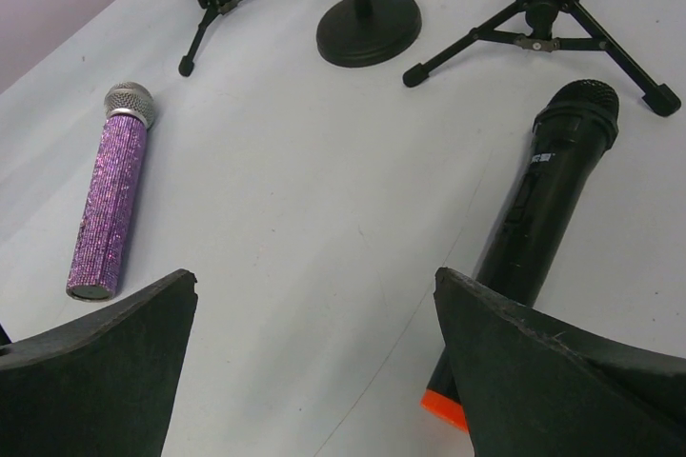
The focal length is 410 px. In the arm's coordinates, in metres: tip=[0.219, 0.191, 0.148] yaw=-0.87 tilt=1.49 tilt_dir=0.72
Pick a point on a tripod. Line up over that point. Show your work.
Tripod: pixel (653, 89)
Spot straight below the gripper: (377, 373)
Gap right in the image ≈ 0.217 m
Gap up in the image ≈ 0.174 m
Image right, in the arm's axes = (cos(yaw), sin(yaw)) = (cos(-0.87), sin(-0.87)) = (0.645, -0.764)
Image up, in the arm's axes = (-sin(yaw), cos(yaw)) = (0.764, 0.645)
Move = gap right × image right + gap up × image up = 0.217 × (0.645, -0.764) + 0.174 × (0.764, 0.645) = (0.273, -0.054) m
Goal = tip + move = (0.219, 0.191) + (0.273, -0.054) = (0.492, 0.137) m
Length of the move = √(0.273² + (-0.054)²) = 0.278 m
Lined up before moving (within 0.02 m)? 0.278 ≥ 0.02, so no
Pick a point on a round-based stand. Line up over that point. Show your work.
Round-based stand: pixel (370, 29)
Spot straight below the gripper: (377, 373)
Gap right in the image ≈ 0.027 m
Gap up in the image ≈ 0.329 m
Image right, in the arm's axes = (cos(yaw), sin(yaw)) = (cos(-0.87), sin(-0.87)) = (0.645, -0.764)
Image up, in the arm's axes = (-sin(yaw), cos(yaw)) = (0.764, 0.645)
Move = gap right × image right + gap up × image up = 0.027 × (0.645, -0.764) + 0.329 × (0.764, 0.645) = (0.269, 0.192) m
Goal = tip + move = (0.219, 0.191) + (0.269, 0.192) = (0.488, 0.383) m
Length of the move = √(0.269² + 0.192²) = 0.330 m
Lined up before moving (within 0.02 m)? 0.330 ≥ 0.02, so no
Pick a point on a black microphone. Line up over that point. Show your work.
Black microphone: pixel (575, 130)
Spot straight below the gripper: (377, 373)
Gap right in the image ≈ 0.145 m
Gap up in the image ≈ 0.126 m
Image right, in the arm's axes = (cos(yaw), sin(yaw)) = (cos(-0.87), sin(-0.87)) = (0.645, -0.764)
Image up, in the arm's axes = (-sin(yaw), cos(yaw)) = (0.764, 0.645)
Move = gap right × image right + gap up × image up = 0.145 × (0.645, -0.764) + 0.126 × (0.764, 0.645) = (0.190, -0.030) m
Goal = tip + move = (0.219, 0.191) + (0.190, -0.030) = (0.409, 0.161) m
Length of the move = √(0.190² + (-0.030)²) = 0.192 m
Lined up before moving (within 0.02 m)? 0.192 ≥ 0.02, so no
